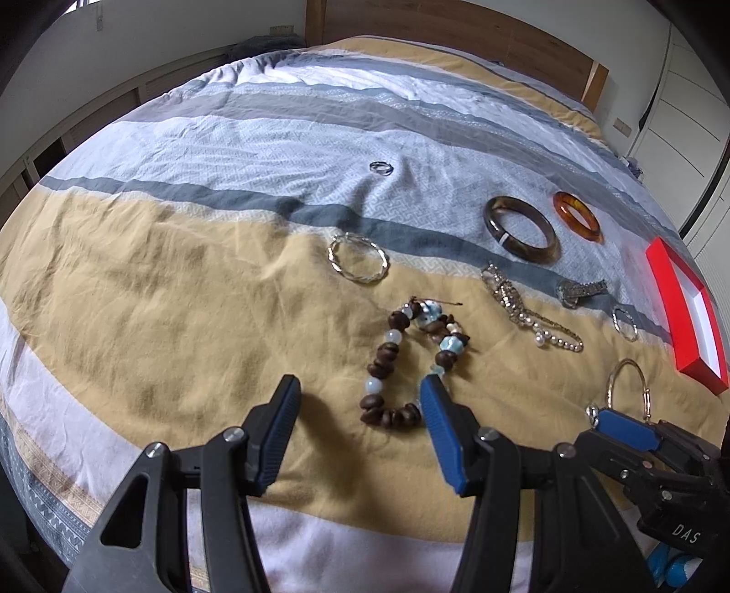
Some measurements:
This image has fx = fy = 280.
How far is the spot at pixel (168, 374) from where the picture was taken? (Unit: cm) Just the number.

12.0

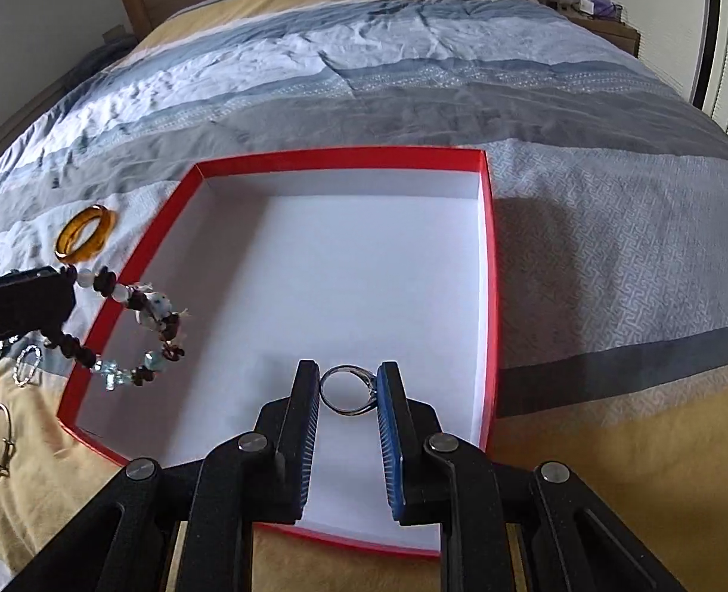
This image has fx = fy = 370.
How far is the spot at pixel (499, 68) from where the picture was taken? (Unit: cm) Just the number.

38.3

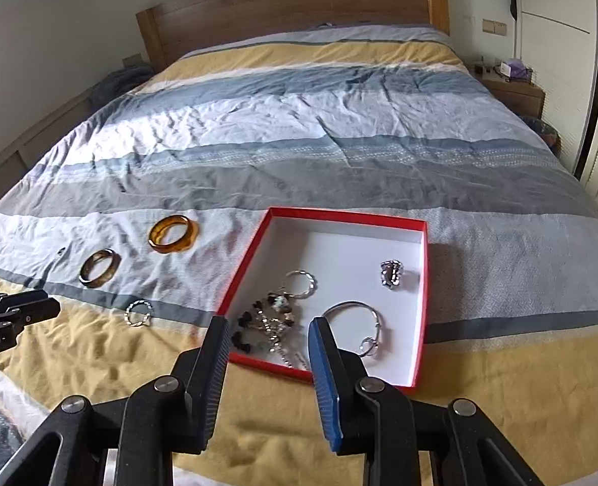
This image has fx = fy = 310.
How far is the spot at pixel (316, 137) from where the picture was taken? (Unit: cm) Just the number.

63.9

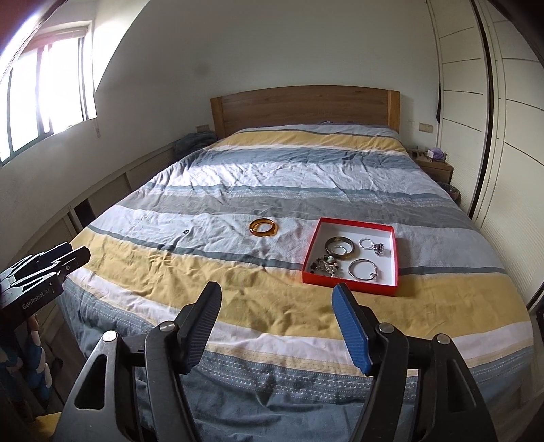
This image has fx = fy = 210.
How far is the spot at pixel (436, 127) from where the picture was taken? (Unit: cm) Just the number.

146.3

